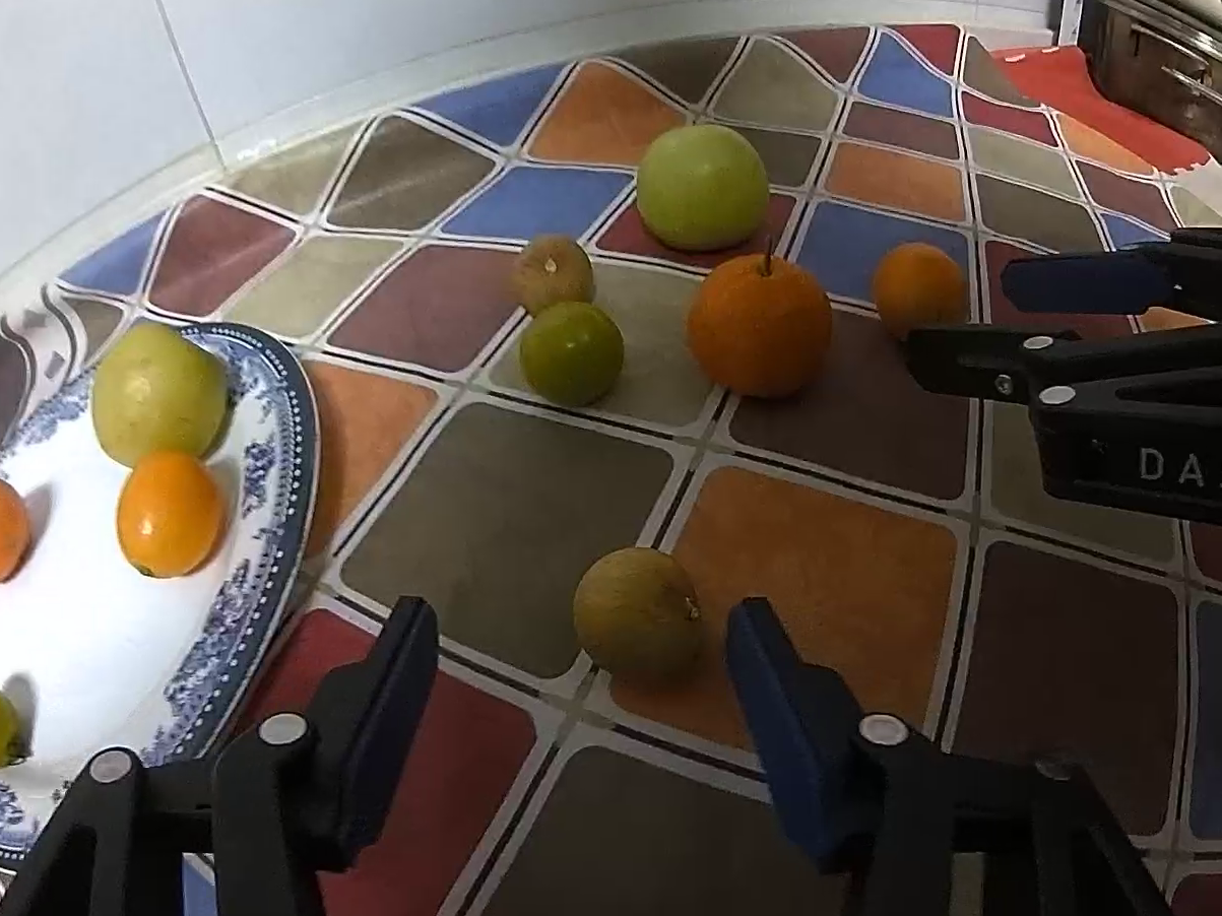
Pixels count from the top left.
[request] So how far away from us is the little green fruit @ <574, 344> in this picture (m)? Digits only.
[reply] 0.169
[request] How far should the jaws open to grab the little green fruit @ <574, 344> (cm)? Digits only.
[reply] 2.9
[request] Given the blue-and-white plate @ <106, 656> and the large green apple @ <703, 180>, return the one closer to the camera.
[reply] blue-and-white plate
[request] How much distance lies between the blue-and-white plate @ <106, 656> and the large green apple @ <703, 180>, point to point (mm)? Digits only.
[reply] 250
